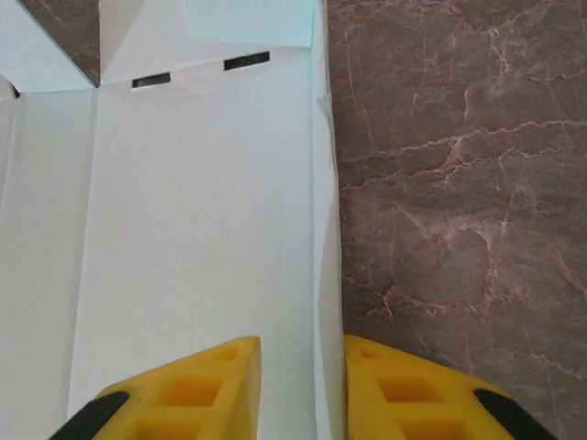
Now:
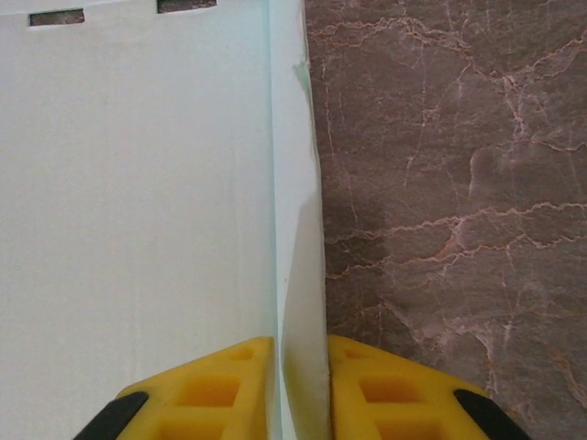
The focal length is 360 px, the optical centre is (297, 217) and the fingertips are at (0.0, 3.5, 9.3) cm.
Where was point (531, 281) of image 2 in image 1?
[522, 185]
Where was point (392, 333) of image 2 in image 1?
[404, 231]
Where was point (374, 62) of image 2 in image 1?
[385, 28]
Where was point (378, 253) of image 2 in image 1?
[391, 168]
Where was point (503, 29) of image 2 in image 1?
out of view
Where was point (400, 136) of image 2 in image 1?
[406, 79]
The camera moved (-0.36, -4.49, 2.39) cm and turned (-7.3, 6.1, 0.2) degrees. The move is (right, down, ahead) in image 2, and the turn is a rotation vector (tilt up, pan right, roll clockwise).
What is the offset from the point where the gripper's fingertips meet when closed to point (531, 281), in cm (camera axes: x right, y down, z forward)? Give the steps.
In image 1: (522, 185)
Lens distortion: small
With the camera's turn undone = (522, 185) rotated by (7.3, -6.1, -0.2) degrees = (475, 141)
Shift in y = 141 - 281 = -140 px
Pixels from centre = 141 - 217 = -76 px
Depth = (focal length × move down - pixels from centre × move ahead) / shift = (360 × (-4.49) - (-76) × 2.39) / (-140) = (-1616.4 - (-181.64)) / (-140) = -1434.76 / (-140) = 10.2 cm
Right of the camera = (x - centre x) × depth / focal length = (531 - 297) × 10.2 / 360 = 6.6 cm
Down from the camera = (y - centre y) × depth / focal length = (281 - 217) × 10.2 / 360 = 1.8 cm
From the fingertips = (right, down, depth) - fingertips = (6.6, 1.8, 10.2) - (0.0, 3.5, 9.3) = (6.6, -1.7, 0.9) cm
If I closed now, would that point be between the fingertips? no
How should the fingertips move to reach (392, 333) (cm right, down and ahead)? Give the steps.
In image 1: (404, 231)
Lens distortion: small
With the camera's turn undone = (404, 231) rotated by (7.3, -6.1, -0.2) degrees = (364, 185)
Shift in y = 185 - 333 = -148 px
Pixels from centre = 185 - 217 = -32 px
Depth = (focal length × move down - pixels from centre × move ahead) / shift = (360 × (-4.49) - (-32) × 2.39) / (-148) = (-1616.4 - (-76.48)) / (-148) = -1539.92 / (-148) = 10.4 cm
Right of the camera = (x - centre x) × depth / focal length = (392 - 297) × 10.4 / 360 = 2.7 cm
Down from the camera = (y - centre y) × depth / focal length = (333 - 217) × 10.4 / 360 = 3.4 cm
From the fingertips = (right, down, depth) - fingertips = (2.7, 3.4, 10.4) - (0.0, 3.5, 9.3) = (2.7, -0.1, 1.1) cm
If I closed now, would that point be between the fingertips? maybe
